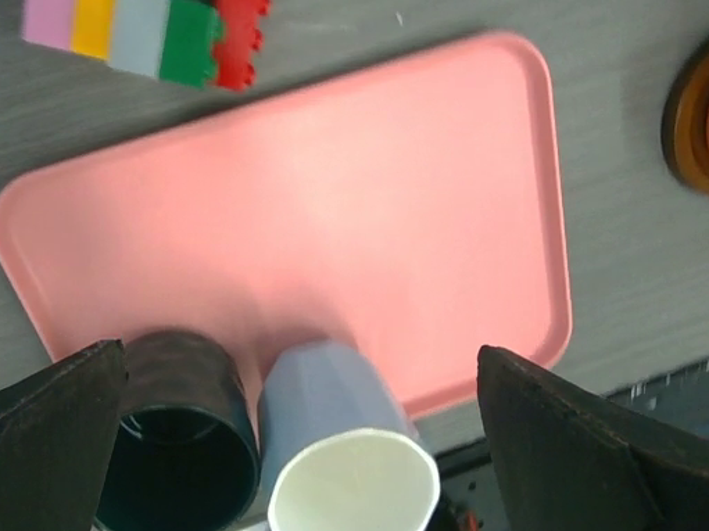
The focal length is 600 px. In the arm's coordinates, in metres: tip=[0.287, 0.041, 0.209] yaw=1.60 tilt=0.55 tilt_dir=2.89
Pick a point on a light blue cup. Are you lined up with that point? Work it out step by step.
Light blue cup: pixel (347, 467)
Where the gripper would land: (244, 194)
Error right in the picture ≈ 0.036 m
Error up in the picture ≈ -0.105 m
Picture right, in the arm's axes = (cos(yaw), sin(yaw)) = (cos(1.60), sin(1.60)) = (-0.029, 1.000)
Picture up, in the arm's axes = (-sin(yaw), cos(yaw)) = (-1.000, -0.029)
Move = error right × picture right + error up × picture up = 0.036 × (-0.029, 1.000) + (-0.105) × (-1.000, -0.029) = (0.104, 0.039) m
New position = tip + move = (0.287, 0.041) + (0.104, 0.039) = (0.391, 0.080) m
Distance to move = √(0.104² + 0.039²) = 0.111 m
Lined up (within 0.02 m)? 0.111 ≥ 0.02, so no
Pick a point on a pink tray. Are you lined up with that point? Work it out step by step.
Pink tray: pixel (340, 214)
Where the gripper would land: (244, 194)
Error right in the picture ≈ 0.055 m
Error up in the picture ≈ -0.014 m
Picture right, in the arm's axes = (cos(yaw), sin(yaw)) = (cos(1.60), sin(1.60)) = (-0.029, 1.000)
Picture up, in the arm's axes = (-sin(yaw), cos(yaw)) = (-1.000, -0.029)
Move = error right × picture right + error up × picture up = 0.055 × (-0.029, 1.000) + (-0.014) × (-1.000, -0.029) = (0.012, 0.055) m
New position = tip + move = (0.287, 0.041) + (0.012, 0.055) = (0.299, 0.096) m
Distance to move = √(0.012² + 0.055²) = 0.056 m
Lined up (within 0.02 m)? 0.056 ≥ 0.02, so no
